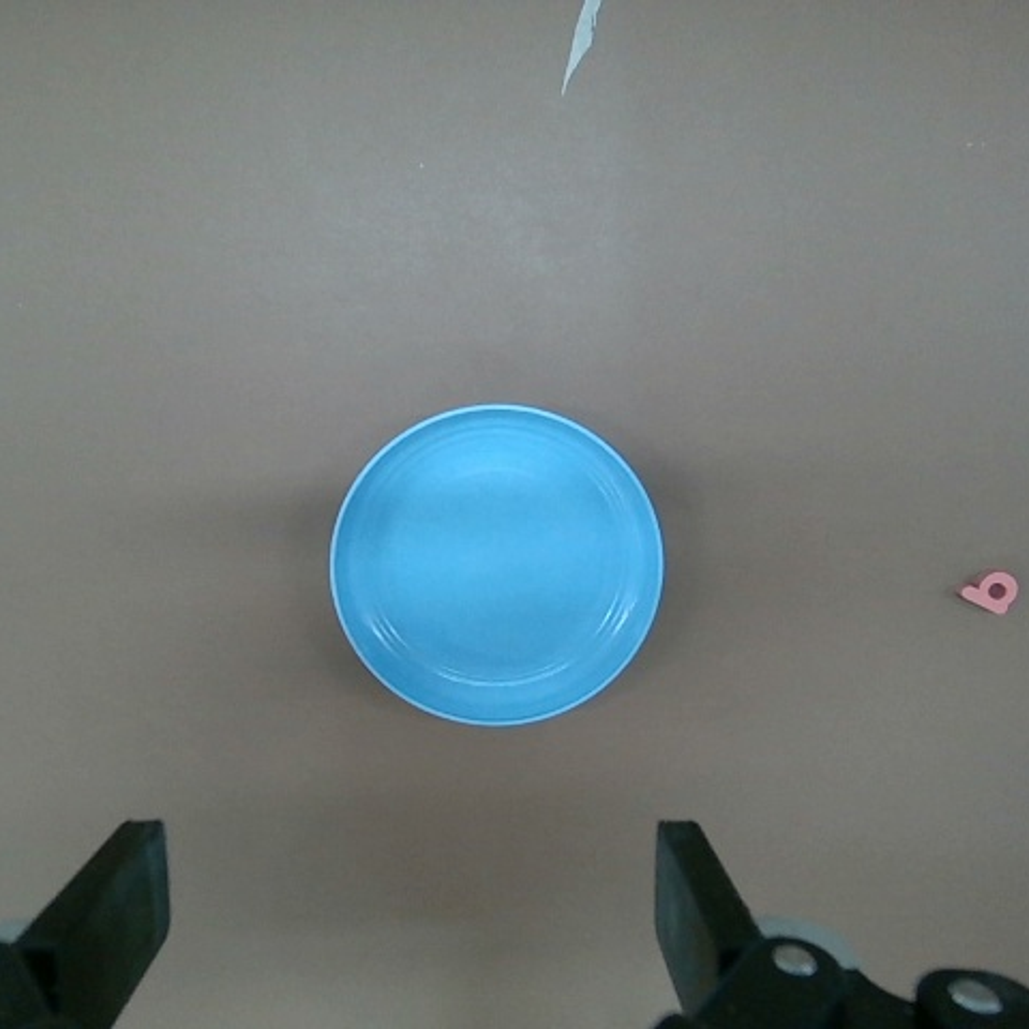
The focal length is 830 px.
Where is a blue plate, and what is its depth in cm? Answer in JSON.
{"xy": [498, 545], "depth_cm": 51.0}
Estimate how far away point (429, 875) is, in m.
0.566
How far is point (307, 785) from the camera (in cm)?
55.2
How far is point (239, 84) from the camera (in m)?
0.459
